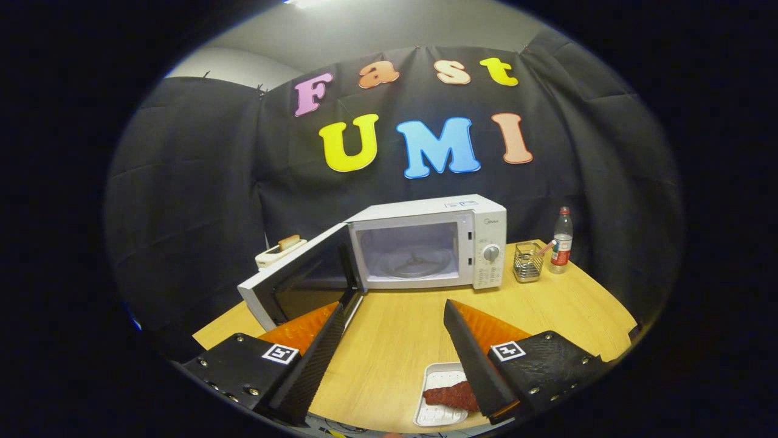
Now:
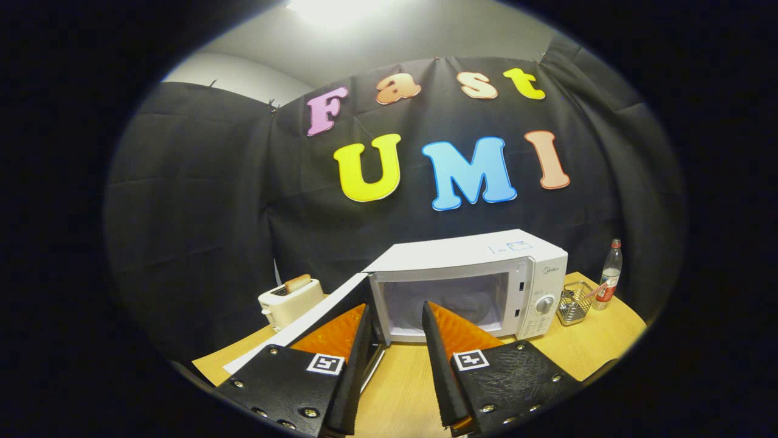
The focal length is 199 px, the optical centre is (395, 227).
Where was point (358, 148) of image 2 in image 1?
[341, 126]
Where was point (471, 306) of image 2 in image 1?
[436, 259]
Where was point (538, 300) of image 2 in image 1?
[484, 248]
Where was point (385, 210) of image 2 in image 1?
[364, 179]
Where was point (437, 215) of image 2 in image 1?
[409, 183]
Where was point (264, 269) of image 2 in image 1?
[256, 239]
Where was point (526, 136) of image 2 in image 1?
[493, 117]
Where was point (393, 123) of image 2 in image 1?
[372, 104]
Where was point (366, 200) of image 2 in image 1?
[347, 170]
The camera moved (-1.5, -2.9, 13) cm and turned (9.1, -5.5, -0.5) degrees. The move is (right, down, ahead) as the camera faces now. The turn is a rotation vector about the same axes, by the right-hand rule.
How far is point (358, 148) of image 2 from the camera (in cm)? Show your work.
Match in image 1: (341, 126)
Lens distortion: too large to triangulate
Depth ~ 80.6 cm
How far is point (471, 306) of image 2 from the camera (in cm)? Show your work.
Match in image 1: (436, 259)
Lens distortion: too large to triangulate
Depth ~ 43.8 cm
